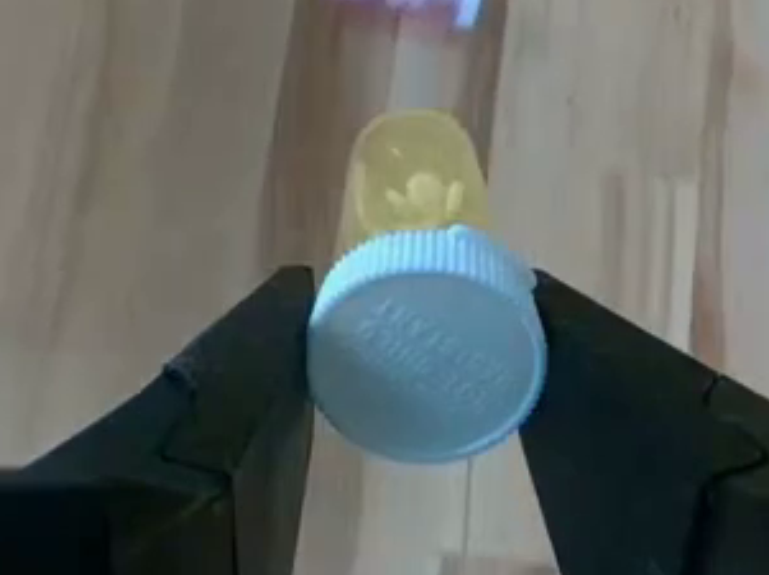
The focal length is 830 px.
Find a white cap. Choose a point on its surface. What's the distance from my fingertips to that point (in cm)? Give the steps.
Where the fingertips would meet: at (427, 310), depth ~ 11.0 cm
White cap: at (427, 359), depth ~ 8.8 cm
Ahead = object depth - fingertip depth = 8.8 - 11.0 = -2.2 cm
Right of the fingertips ~ -0.2 cm
Down from the fingertips ~ 0.1 cm
Total distance = sqrt(ahead**2 + right**2 + down**2) = sqrt((-2.2)**2 + (-0.2)**2 + 0.1**2) = 2.2 cm
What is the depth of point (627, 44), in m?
0.351
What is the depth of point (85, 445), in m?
0.062
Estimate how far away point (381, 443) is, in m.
0.091
